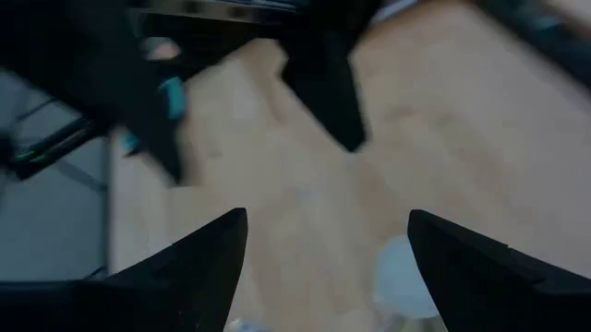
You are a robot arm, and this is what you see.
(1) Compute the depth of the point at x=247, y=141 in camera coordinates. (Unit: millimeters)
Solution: 517 millimeters
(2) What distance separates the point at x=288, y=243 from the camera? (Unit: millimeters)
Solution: 412 millimeters
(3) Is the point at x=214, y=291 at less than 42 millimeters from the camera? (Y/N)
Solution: N
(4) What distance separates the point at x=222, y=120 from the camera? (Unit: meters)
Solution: 0.563 meters
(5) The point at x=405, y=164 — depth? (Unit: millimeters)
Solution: 399 millimeters
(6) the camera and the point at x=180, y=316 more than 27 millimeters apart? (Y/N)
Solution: Y
